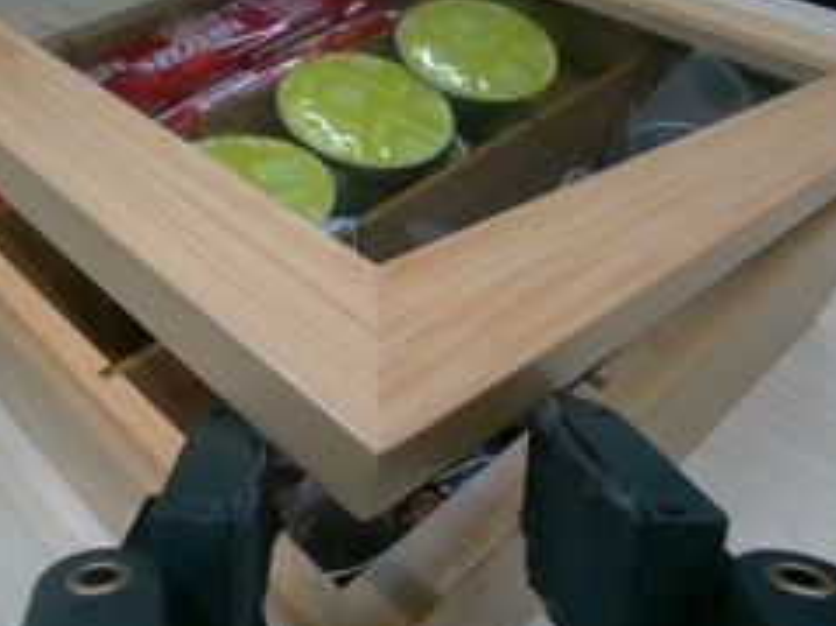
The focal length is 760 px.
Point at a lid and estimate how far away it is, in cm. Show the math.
Pixel: (477, 50)
Edges: (400, 48), (554, 48)
Size in the image = 554 − 400 = 154 px
Real size ≈ 5.2 cm
Depth = focal length × real size / size in the image = 760 × 5.2 / 154 = 25.7 cm
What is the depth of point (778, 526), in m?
0.213
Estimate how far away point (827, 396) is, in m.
0.244
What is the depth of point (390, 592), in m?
0.123
